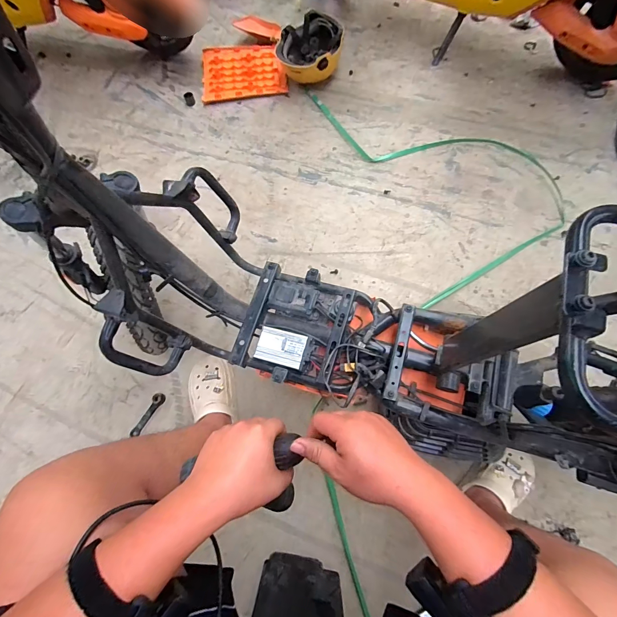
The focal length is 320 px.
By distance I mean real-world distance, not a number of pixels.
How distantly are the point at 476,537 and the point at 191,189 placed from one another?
0.579m

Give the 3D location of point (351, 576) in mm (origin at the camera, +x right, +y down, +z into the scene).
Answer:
(96, 604, 725)

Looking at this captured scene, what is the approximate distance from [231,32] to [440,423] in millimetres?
1751

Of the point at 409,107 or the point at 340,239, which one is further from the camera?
the point at 409,107

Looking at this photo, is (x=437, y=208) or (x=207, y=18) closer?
(x=437, y=208)

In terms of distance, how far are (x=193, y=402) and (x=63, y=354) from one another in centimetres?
43.6

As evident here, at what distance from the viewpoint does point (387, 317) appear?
655 millimetres

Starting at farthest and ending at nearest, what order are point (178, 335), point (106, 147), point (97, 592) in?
point (106, 147)
point (178, 335)
point (97, 592)

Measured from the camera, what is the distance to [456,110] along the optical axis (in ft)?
3.887

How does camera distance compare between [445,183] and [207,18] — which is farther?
[207,18]

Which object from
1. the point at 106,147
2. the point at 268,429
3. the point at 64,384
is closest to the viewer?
the point at 268,429

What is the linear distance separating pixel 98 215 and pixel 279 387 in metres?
0.596

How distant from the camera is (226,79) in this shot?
1.249 metres

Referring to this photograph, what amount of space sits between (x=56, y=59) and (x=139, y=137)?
575mm

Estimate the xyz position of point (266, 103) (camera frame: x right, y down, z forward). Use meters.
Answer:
(-0.159, -0.776, 1.217)

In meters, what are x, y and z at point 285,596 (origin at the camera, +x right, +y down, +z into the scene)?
(-0.041, 0.528, 0.591)

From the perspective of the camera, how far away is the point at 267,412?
2.801ft

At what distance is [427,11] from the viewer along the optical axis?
4.504 feet

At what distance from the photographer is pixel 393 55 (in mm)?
1290

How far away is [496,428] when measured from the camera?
50.2 centimetres

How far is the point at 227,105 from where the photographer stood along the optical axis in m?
1.231

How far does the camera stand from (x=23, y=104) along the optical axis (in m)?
0.270

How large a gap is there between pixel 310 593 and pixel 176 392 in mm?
547
